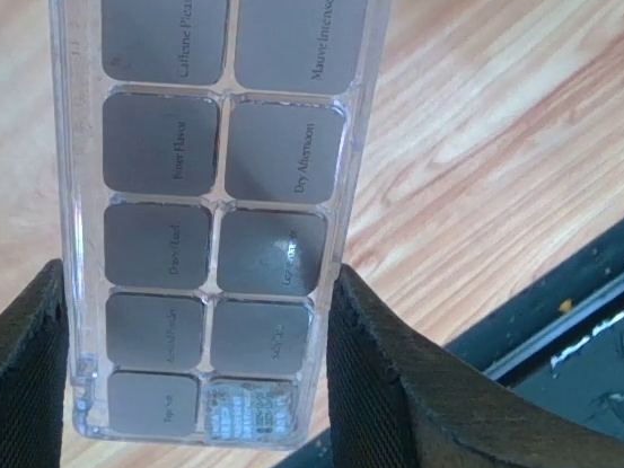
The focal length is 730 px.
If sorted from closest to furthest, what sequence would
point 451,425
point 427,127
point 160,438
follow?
1. point 451,425
2. point 160,438
3. point 427,127

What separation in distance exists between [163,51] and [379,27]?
3.4 centimetres

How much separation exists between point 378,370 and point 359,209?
223 mm

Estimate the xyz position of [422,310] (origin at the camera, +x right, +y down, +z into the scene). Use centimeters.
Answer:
(4.8, 3.4, 34.0)

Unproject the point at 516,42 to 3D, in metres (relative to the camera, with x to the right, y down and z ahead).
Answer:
(0.081, -0.078, 0.306)

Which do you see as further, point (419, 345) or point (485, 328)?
point (485, 328)

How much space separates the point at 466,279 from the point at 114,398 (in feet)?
0.72

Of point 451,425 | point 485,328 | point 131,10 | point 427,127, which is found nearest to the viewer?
point 451,425

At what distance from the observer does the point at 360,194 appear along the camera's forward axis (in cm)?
31.6

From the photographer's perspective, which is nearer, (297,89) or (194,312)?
(297,89)

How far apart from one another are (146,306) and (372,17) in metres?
0.07

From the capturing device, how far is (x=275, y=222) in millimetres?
132

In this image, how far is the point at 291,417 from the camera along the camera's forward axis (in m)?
0.16

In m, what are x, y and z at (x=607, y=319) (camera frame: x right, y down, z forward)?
(0.133, 0.038, 0.358)

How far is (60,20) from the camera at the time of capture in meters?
0.10

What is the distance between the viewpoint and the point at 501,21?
0.989ft

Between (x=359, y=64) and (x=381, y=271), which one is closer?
(x=359, y=64)

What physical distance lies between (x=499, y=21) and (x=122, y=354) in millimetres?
222

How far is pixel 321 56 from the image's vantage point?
11.6cm

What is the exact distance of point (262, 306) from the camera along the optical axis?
5.55 inches

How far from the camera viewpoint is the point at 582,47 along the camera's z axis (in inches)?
12.27

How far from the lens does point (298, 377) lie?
151 millimetres
